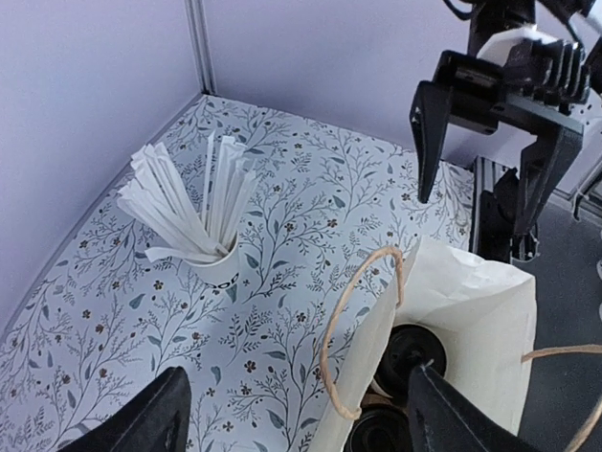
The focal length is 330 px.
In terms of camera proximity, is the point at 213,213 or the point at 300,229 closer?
the point at 213,213

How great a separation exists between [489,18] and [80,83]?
0.62 meters

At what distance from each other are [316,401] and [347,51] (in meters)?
0.66

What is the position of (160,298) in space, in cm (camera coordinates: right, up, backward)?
(-22.4, -11.6, -48.0)

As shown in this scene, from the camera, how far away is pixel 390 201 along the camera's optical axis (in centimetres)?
60.4

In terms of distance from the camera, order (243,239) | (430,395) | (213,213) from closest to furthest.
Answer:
1. (430,395)
2. (213,213)
3. (243,239)

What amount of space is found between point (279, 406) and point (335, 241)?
0.28 meters

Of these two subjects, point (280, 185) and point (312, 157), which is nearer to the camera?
point (280, 185)

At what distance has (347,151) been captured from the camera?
67.9 centimetres

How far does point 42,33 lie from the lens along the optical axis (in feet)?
1.12

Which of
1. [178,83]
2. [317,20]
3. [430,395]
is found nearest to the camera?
[430,395]

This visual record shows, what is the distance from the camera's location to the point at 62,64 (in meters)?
0.41

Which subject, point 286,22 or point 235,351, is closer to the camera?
point 235,351

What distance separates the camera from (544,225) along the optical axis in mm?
584

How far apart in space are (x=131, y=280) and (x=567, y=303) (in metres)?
0.81

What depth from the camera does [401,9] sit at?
1.666 ft

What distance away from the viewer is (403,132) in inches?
28.83

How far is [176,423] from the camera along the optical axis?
0.08 m

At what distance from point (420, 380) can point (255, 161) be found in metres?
0.61

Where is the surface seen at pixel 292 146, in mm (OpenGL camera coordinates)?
(-18, 168, -681)

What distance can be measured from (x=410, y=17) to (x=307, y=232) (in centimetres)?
45.7

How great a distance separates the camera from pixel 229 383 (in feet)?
1.35

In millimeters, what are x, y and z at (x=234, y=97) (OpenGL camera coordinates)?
(-183, 357, -846)
